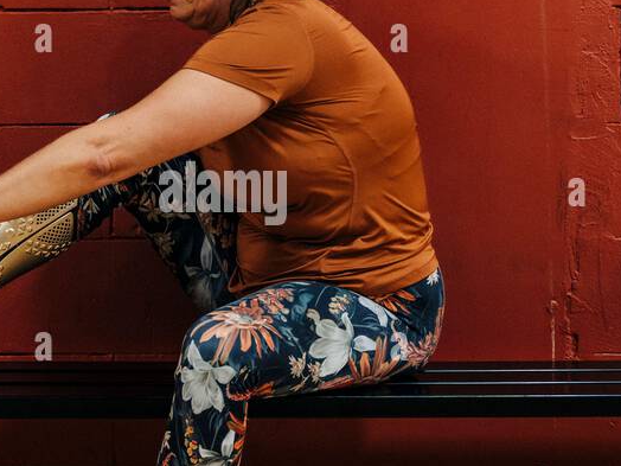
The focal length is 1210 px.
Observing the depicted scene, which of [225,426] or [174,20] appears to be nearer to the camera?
[225,426]

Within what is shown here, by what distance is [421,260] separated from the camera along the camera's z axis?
2.23m

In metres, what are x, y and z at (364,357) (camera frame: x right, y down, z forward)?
(0.09, 0.22, 2.11)

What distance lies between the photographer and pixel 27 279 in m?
2.52

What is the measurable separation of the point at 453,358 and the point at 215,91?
3.00ft

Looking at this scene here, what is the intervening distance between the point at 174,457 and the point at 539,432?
36.5 inches

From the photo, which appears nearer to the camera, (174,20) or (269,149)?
(269,149)

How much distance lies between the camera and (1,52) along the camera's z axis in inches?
98.1

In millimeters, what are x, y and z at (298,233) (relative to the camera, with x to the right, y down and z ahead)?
(-23, 0, 2164)

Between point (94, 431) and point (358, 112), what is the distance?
0.93m

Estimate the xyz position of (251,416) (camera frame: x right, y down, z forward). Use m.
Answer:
(-0.10, 0.32, 2.09)

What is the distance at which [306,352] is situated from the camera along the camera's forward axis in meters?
2.05

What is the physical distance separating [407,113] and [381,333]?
398 mm

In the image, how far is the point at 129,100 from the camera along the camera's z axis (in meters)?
2.51

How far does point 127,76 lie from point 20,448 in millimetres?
817

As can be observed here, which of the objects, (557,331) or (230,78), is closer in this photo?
(230,78)

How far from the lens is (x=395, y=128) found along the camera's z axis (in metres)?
2.17

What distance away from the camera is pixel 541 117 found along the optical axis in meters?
2.59

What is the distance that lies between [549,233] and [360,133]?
648 millimetres

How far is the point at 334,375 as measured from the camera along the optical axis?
2.09 m

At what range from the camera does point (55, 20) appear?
249 cm
